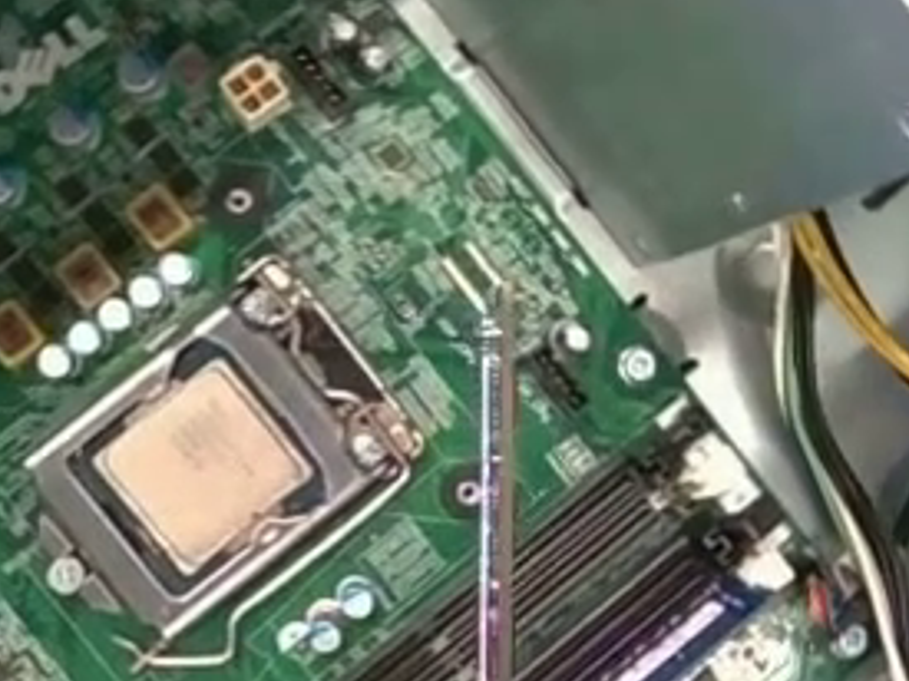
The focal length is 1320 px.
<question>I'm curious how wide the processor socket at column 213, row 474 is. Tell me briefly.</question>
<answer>Something like 4.9 centimetres.</answer>
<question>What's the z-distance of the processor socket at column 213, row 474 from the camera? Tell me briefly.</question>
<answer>Roughly 25.7 centimetres from the viewpoint.</answer>
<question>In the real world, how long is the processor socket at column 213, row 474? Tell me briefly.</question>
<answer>Best guess, 7.0 centimetres.</answer>
